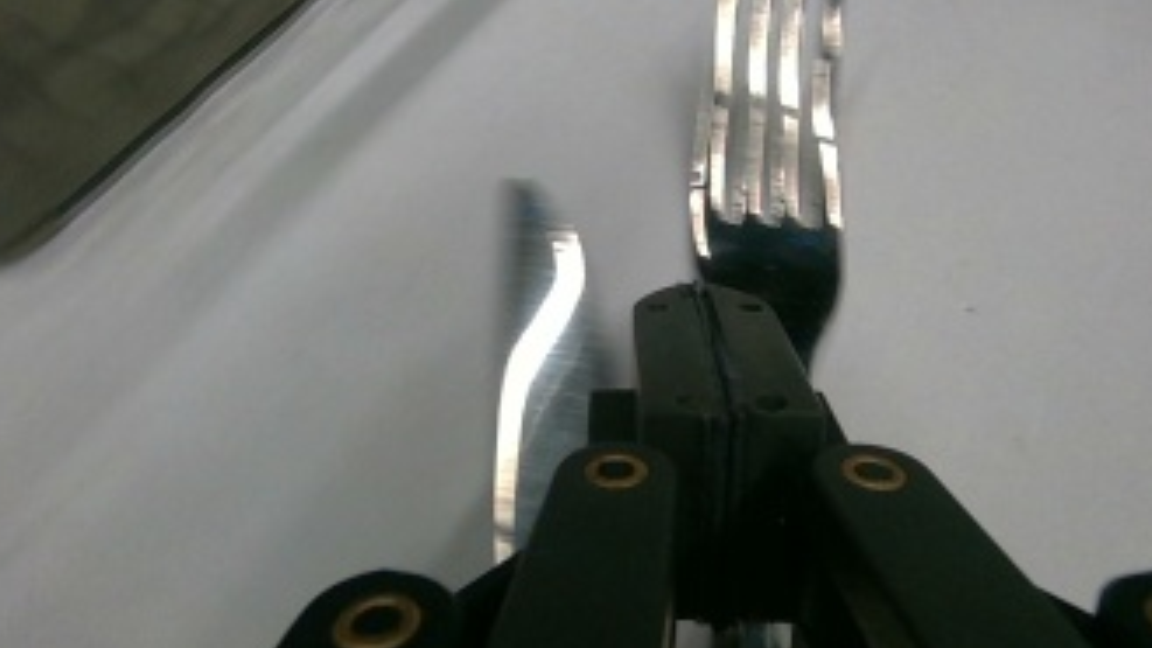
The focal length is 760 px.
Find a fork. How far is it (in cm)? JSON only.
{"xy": [768, 169], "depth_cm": 11.7}
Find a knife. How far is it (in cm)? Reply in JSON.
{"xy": [554, 373], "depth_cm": 11.1}
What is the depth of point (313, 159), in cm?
12.9
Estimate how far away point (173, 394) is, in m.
0.110
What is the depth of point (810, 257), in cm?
11.2
